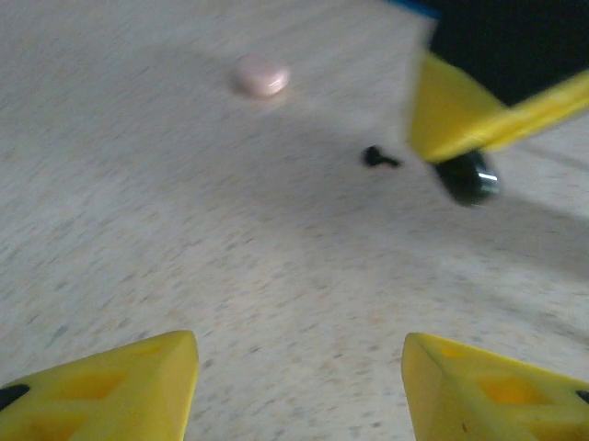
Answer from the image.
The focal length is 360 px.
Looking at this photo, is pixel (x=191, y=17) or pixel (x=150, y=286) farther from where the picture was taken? pixel (x=191, y=17)
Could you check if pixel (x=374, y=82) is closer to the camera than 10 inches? nope
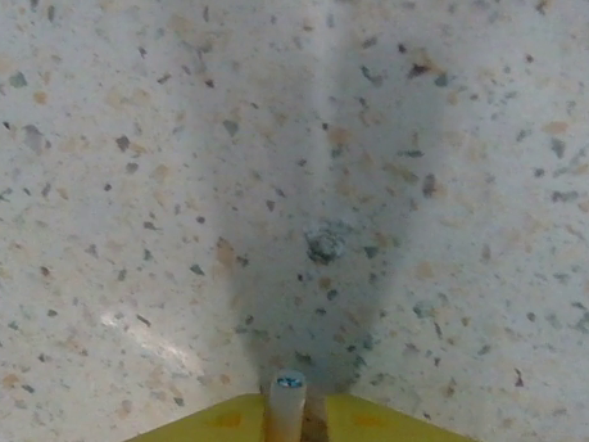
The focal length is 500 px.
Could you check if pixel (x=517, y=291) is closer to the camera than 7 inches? yep
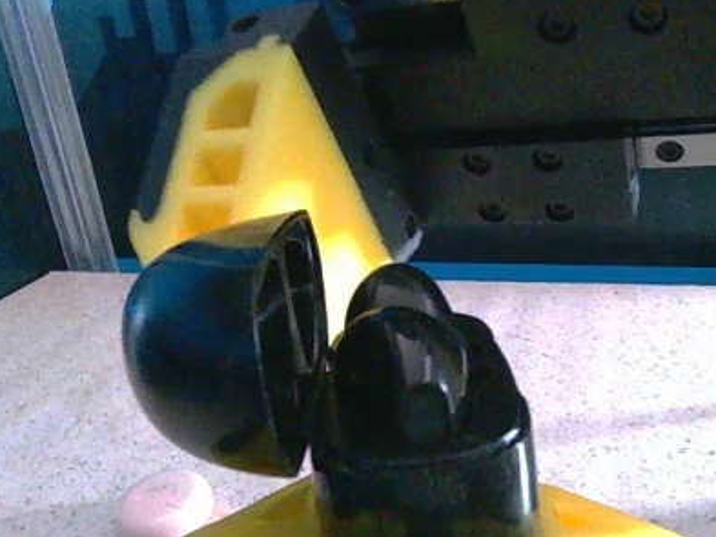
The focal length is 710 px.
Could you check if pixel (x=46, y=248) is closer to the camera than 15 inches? nope
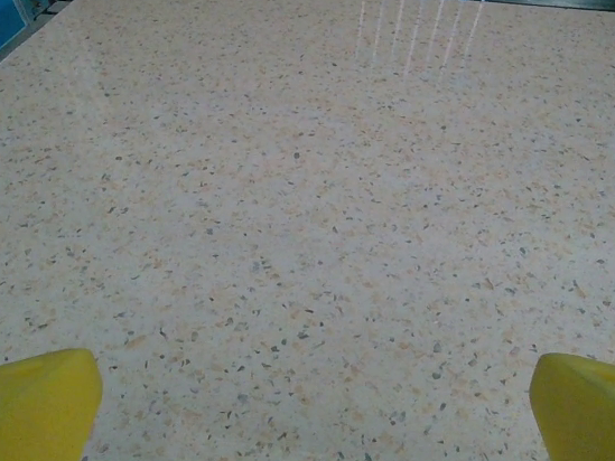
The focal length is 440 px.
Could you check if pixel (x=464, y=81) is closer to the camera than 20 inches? yep
